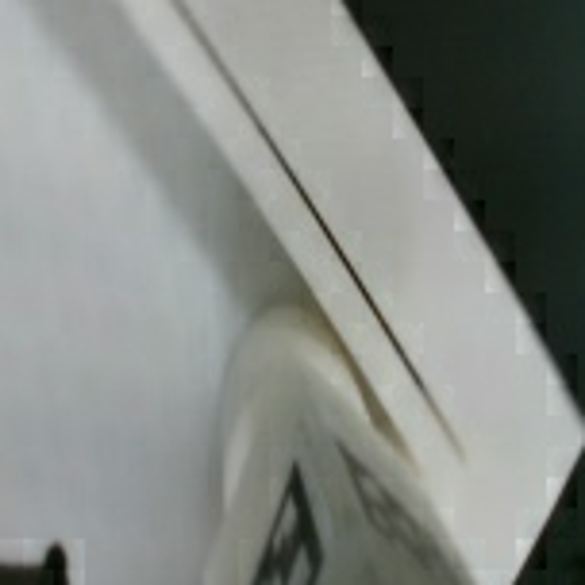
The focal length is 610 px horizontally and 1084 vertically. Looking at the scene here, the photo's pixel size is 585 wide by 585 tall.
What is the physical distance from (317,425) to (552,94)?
0.334 feet

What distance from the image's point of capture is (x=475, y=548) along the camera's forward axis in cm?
13.6

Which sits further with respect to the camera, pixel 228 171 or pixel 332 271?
pixel 228 171

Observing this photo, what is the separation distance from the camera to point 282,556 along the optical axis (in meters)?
0.08

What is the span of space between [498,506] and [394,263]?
40mm

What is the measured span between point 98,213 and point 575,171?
11.9 centimetres

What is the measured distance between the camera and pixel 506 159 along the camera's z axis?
155mm

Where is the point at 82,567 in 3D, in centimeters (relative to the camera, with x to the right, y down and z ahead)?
(-5.2, 3.9, 15.1)

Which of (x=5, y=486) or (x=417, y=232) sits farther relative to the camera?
(x=5, y=486)

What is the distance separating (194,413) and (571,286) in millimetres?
100

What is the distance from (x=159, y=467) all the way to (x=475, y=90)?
0.310 feet

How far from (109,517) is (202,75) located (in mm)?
71

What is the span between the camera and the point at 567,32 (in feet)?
0.50

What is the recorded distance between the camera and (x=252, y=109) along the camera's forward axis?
0.12 metres

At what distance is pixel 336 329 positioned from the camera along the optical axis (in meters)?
0.13

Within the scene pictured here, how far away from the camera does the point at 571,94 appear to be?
6.13 inches

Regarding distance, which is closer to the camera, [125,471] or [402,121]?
[402,121]

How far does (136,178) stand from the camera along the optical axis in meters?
0.14

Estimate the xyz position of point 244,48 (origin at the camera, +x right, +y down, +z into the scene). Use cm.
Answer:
(-0.9, -2.6, 11.6)

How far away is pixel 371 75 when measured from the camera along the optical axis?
11.9 centimetres

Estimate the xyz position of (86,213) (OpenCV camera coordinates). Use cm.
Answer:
(-4.8, -1.0, 14.1)
